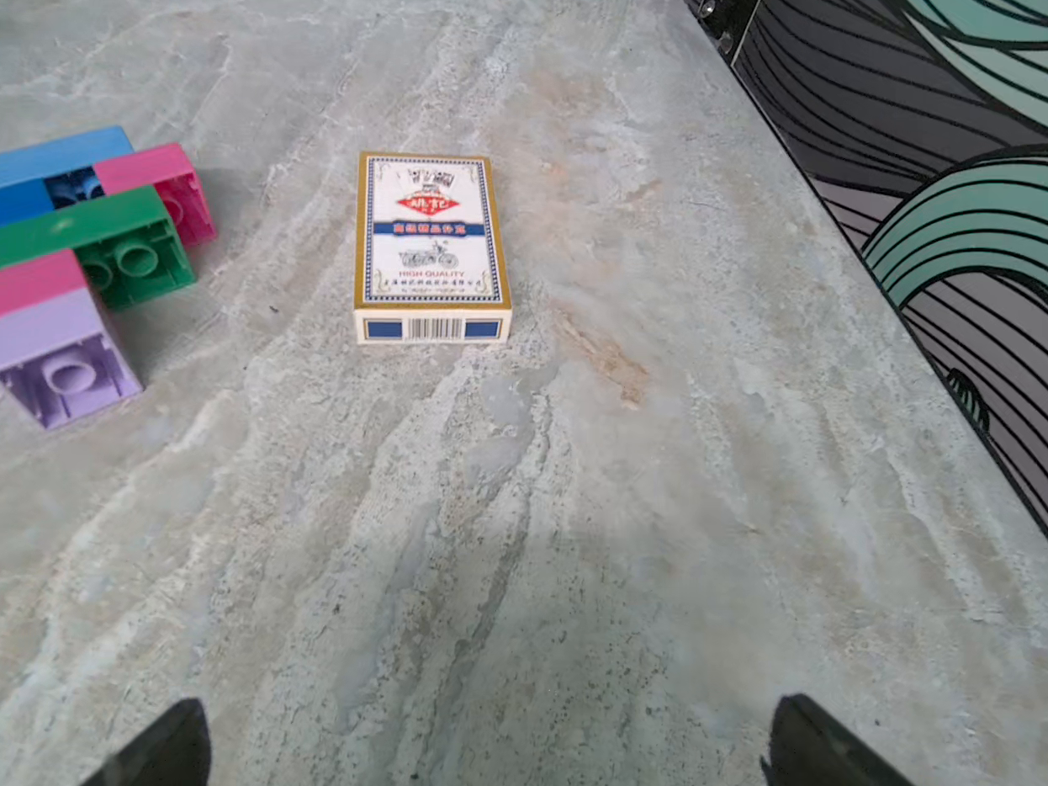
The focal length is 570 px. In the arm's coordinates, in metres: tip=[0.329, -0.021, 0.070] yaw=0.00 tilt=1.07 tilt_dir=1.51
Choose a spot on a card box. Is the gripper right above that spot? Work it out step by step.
Card box: pixel (430, 246)
Going straight down, the gripper lands at: (454, 758)
Gap right in the picture ~ -0.017 m
Gap up in the picture ~ 0.159 m
Picture right, in the arm's axes = (cos(yaw), sin(yaw)) = (cos(0.00), sin(0.00)) = (1.000, 0.000)
Picture up, in the arm's axes = (-sin(yaw), cos(yaw)) = (0.000, 1.000)
Move = gap right * picture right + gap up * picture up = -0.017 * (1.000, 0.000) + 0.159 * (0.000, 1.000) = (-0.017, 0.159) m
New position = tip + move = (0.329, -0.021) + (-0.017, 0.159) = (0.312, 0.138) m
Distance to move = sqrt((-0.017)**2 + 0.159**2) = 0.160 m
Lined up (within 0.02 m)? 0.160 >= 0.02, so no
